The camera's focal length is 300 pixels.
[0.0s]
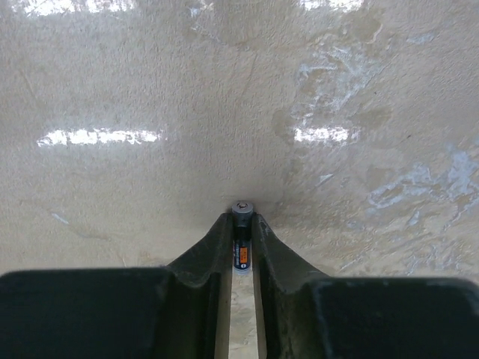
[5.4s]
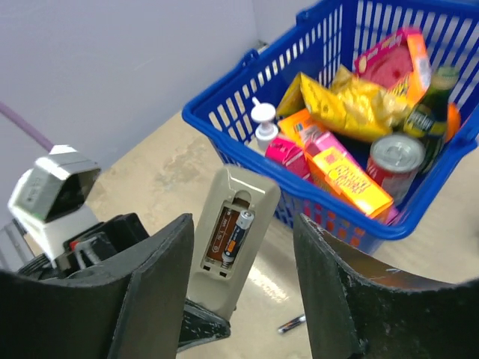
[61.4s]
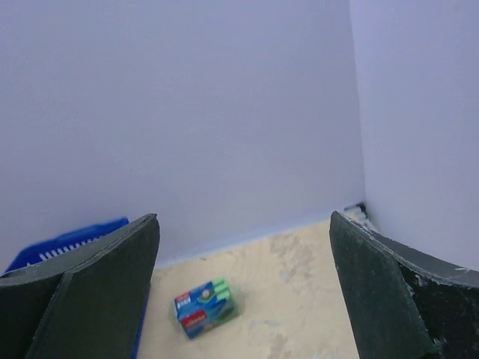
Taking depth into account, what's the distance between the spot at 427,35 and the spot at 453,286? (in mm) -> Approximately 472 millimetres.
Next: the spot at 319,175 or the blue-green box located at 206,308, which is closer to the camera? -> The blue-green box located at 206,308.
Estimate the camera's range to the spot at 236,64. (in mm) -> Approximately 631 millimetres.
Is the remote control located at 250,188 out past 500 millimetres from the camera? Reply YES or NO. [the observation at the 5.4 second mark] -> NO.
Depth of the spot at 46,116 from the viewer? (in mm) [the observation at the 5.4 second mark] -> Approximately 531 millimetres.
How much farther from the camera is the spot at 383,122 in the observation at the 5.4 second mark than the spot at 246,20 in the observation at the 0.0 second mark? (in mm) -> 343 millimetres.
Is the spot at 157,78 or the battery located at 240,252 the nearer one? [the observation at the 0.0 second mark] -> The spot at 157,78.
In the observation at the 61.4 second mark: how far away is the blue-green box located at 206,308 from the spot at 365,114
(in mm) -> Approximately 556 millimetres.
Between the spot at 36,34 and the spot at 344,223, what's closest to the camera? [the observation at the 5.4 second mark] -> The spot at 344,223.
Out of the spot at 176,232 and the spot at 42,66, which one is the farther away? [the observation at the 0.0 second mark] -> The spot at 176,232.
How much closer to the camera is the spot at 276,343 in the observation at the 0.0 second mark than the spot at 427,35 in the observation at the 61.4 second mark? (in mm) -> 348 millimetres.
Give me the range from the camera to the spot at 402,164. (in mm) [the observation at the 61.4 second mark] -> Approximately 576 millimetres.
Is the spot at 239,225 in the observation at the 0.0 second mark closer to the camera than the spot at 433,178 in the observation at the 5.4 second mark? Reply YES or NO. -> YES.
